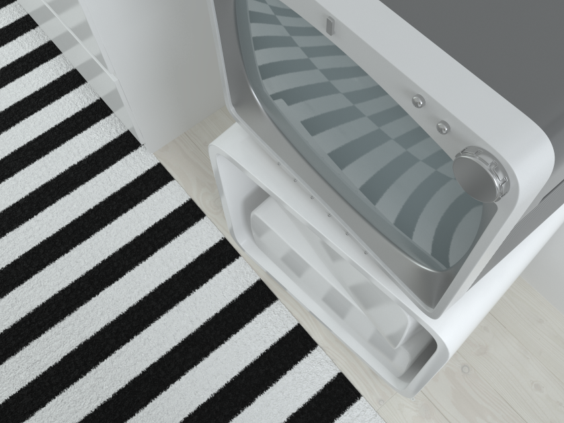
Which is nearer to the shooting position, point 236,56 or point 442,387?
point 236,56

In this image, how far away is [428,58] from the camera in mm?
459

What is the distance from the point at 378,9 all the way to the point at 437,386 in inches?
34.8

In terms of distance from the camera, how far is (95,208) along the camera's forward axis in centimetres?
137

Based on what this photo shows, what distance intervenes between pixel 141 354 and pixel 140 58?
0.60 meters

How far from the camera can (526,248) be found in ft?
2.63

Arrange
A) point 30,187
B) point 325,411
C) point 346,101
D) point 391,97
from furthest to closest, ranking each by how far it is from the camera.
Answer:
point 30,187 → point 325,411 → point 346,101 → point 391,97

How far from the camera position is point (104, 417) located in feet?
3.82

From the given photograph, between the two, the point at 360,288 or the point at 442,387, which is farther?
the point at 442,387

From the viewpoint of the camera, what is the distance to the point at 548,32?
1.54ft

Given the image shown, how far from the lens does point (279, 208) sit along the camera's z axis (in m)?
1.06

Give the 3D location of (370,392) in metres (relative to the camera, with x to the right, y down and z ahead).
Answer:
(0.17, 0.35, 1.17)

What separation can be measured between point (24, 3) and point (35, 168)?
1.48ft

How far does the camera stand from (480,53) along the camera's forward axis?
0.46 m

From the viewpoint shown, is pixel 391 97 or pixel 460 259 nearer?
pixel 391 97

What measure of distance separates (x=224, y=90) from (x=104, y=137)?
734 millimetres

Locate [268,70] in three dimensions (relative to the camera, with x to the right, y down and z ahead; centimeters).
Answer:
(-2, -17, 69)

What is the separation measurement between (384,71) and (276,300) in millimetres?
846

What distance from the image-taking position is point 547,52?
1.50ft

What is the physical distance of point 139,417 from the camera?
1.16 m

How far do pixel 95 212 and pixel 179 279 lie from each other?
10.5 inches

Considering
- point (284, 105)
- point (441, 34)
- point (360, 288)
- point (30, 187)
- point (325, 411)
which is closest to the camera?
point (441, 34)

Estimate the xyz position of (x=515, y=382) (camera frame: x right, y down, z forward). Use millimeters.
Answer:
(458, 334, 1171)
